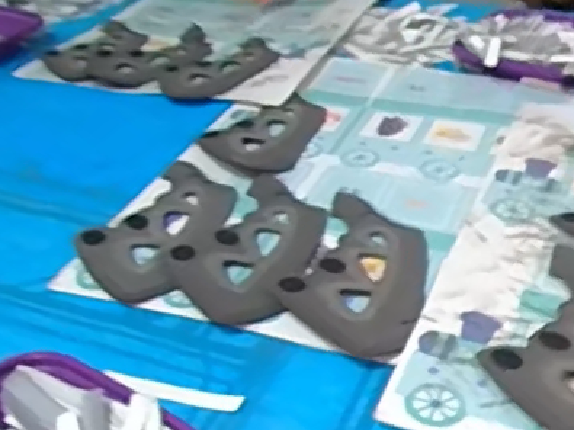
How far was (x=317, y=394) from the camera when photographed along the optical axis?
562mm

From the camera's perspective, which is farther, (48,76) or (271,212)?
(48,76)

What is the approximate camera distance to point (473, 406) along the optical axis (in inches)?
21.30

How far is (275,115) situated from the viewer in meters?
0.938

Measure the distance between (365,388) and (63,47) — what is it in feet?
2.503

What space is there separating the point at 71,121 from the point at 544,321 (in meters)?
0.574

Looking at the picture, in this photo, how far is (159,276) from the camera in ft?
2.209

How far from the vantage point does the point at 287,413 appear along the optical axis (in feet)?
1.789

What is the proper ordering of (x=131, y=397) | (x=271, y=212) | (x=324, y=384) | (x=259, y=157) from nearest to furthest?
(x=131, y=397)
(x=324, y=384)
(x=271, y=212)
(x=259, y=157)

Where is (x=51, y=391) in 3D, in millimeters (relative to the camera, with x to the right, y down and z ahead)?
(-152, 114, 528)

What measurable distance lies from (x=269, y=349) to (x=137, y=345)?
104 millimetres

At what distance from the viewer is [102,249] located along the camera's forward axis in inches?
28.14

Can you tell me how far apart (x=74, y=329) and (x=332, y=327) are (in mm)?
200

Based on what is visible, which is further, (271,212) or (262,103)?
(262,103)

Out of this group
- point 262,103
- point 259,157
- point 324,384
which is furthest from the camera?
point 262,103

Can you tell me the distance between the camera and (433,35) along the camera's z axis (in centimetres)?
111.2

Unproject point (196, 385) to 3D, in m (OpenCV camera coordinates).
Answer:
(-0.064, 0.122, 0.582)

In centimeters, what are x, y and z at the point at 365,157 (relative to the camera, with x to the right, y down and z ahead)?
(8.2, -6.0, 84.9)

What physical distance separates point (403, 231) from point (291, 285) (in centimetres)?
13.4

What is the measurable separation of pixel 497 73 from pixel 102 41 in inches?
21.28

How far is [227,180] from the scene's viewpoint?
812mm

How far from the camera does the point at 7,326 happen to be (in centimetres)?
64.2

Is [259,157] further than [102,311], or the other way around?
[259,157]
